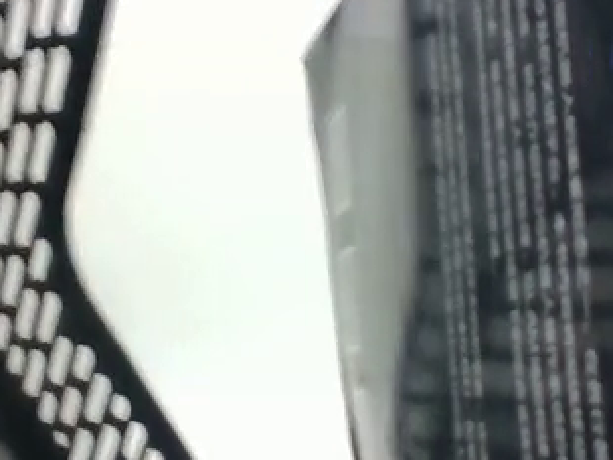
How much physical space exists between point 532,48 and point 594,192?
23 millimetres

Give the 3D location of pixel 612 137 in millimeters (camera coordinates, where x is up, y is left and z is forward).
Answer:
(10, -32, 127)

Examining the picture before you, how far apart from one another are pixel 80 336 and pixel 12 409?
0.062 meters

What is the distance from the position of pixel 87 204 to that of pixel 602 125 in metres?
0.566

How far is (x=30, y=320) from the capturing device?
48.1 centimetres

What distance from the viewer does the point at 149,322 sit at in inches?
25.48

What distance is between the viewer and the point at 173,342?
2.119ft

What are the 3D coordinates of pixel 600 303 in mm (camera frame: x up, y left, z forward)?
(-8, -32, 130)

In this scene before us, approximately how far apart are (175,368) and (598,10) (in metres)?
0.523

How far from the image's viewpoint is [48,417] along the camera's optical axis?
48.9cm

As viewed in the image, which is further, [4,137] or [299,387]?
[299,387]

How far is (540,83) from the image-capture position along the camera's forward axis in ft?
0.470

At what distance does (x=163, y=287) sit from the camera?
65.9 cm

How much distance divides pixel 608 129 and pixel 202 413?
20.24 inches

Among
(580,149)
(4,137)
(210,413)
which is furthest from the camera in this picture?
(210,413)

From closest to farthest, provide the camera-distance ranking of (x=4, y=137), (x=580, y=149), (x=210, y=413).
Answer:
(x=580, y=149) < (x=4, y=137) < (x=210, y=413)

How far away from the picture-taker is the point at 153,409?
1.488ft

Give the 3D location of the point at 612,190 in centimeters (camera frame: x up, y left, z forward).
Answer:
(0.4, -3.2, 12.8)

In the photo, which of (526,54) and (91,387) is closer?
(526,54)

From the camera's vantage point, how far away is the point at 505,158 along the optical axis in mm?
154

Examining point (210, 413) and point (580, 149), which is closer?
point (580, 149)

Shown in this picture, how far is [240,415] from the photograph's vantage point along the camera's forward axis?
25.02 inches
